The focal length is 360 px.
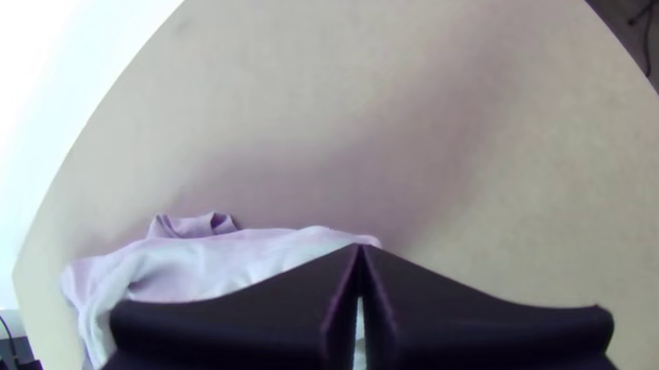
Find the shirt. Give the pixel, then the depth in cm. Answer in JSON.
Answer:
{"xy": [205, 264], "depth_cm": 25.0}

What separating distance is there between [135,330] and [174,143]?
1.126 feet

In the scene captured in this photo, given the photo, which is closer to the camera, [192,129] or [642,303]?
[642,303]

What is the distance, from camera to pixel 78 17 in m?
0.322

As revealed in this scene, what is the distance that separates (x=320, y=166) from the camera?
0.898 feet

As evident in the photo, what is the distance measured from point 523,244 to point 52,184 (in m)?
0.697

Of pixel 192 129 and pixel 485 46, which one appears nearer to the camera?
pixel 485 46

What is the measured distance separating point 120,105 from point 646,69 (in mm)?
1352

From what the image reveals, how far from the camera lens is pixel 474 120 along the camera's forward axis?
22.6cm

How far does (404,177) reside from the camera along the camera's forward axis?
245 mm

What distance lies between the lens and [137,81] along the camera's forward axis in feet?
1.289

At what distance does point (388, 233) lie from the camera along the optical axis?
24.8cm

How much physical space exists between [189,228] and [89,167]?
26.4 centimetres

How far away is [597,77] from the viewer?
0.186 m

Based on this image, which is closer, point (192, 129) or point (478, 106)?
point (478, 106)

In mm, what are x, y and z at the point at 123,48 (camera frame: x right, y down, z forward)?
(-278, -174, 396)

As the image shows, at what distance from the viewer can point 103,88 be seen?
428 millimetres

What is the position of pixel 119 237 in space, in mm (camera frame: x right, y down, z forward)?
(-262, 69, 391)
